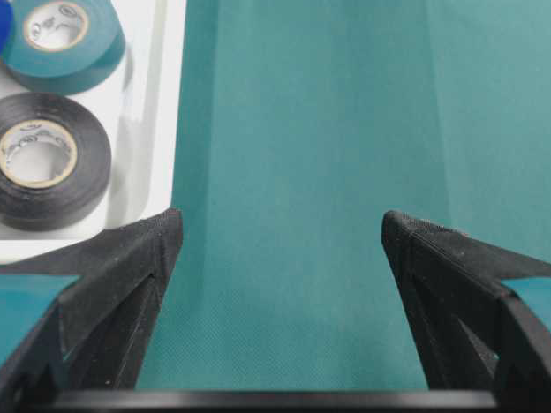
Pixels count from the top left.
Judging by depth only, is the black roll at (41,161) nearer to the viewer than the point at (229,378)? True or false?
false
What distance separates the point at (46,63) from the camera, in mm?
That's 310 mm.
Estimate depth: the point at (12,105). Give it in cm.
Close to 28.2 cm.
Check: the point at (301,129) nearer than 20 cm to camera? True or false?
false
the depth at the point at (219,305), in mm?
The depth is 277 mm.
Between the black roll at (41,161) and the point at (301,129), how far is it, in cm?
Straight line: 14.6 cm.
